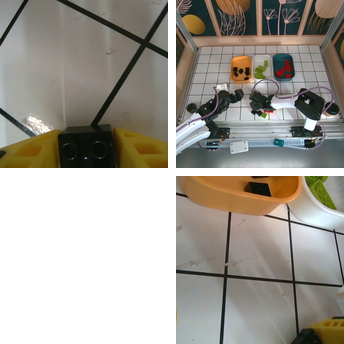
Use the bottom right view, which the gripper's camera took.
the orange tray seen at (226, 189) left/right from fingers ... Left 5 cm
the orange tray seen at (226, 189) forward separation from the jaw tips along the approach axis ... 14 cm
